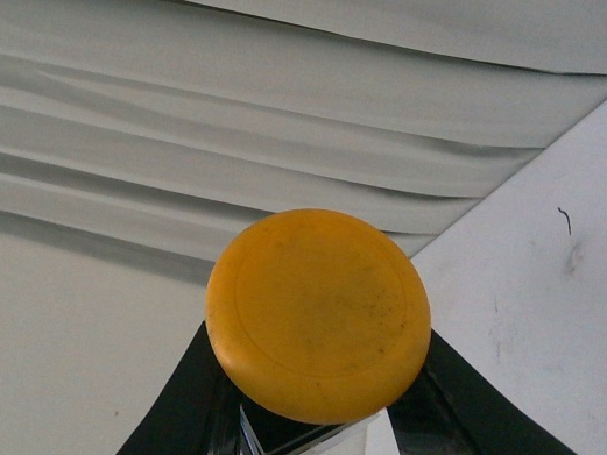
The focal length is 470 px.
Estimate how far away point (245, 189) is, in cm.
60.3
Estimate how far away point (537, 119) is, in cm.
41.9
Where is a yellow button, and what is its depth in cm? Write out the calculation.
Location: (319, 308)
Endpoints: (206, 316), (429, 316)
Span in pixels = 429 - 206 = 223 px
Physical span ≈ 3.5 cm
Depth = focal length × physical span / span in pixels = 470 × 3.5 / 223 = 7.4 cm
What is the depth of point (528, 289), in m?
0.446
